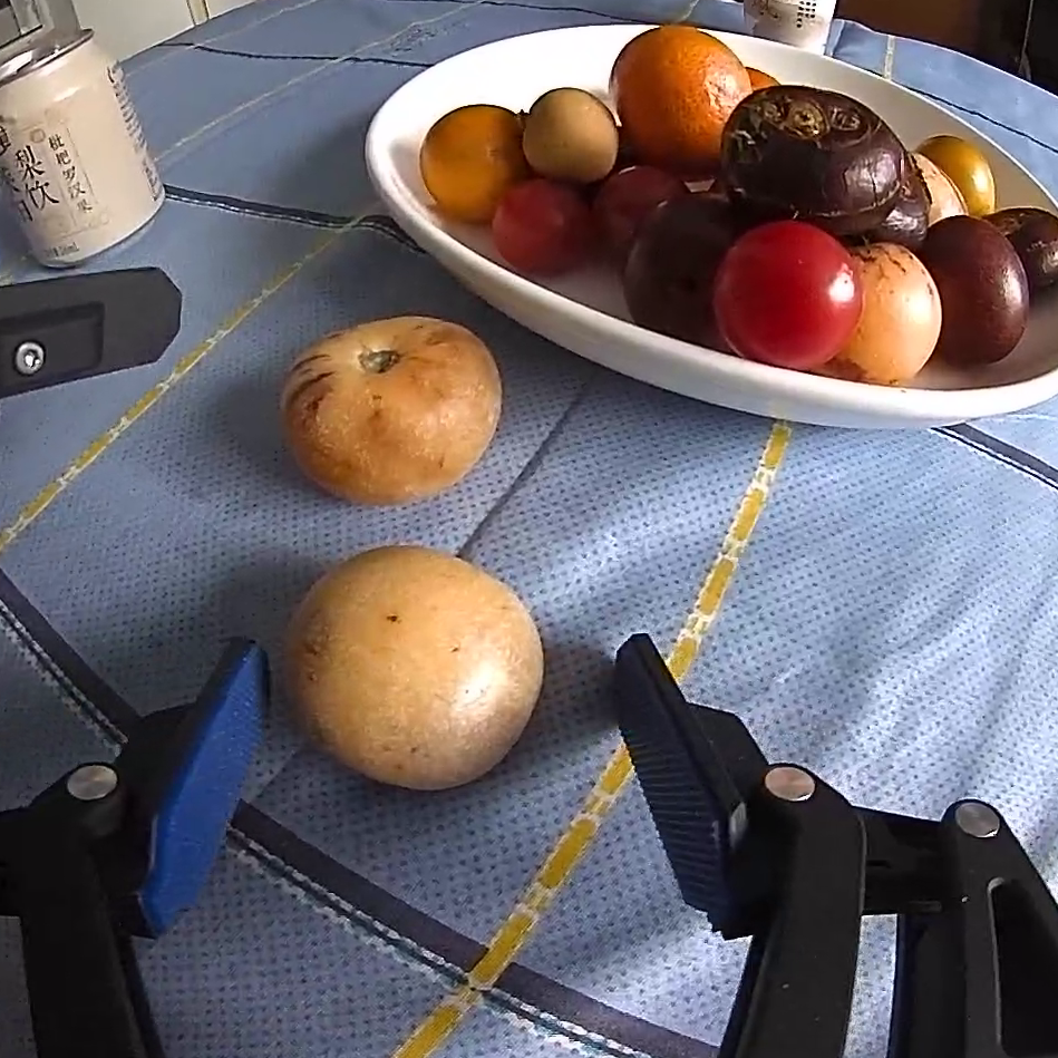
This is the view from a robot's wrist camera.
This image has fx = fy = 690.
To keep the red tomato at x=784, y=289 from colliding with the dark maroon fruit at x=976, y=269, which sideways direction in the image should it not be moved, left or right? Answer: right
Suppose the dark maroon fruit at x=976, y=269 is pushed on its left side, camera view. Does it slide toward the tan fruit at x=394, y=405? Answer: no
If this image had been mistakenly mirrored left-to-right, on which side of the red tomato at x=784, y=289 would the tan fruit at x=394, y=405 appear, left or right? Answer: right
